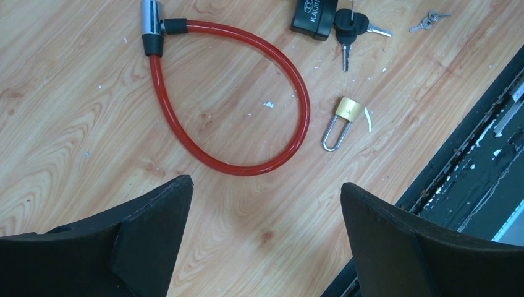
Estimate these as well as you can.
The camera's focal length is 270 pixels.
In the camera image, is it false that the black KAIJING padlock seen at (313,18) isn't on the small key seen at (426,24)'s right? -> No.
Pushing the small key seen at (426,24) away from the black KAIJING padlock seen at (313,18): right or left, camera view? -> Right.
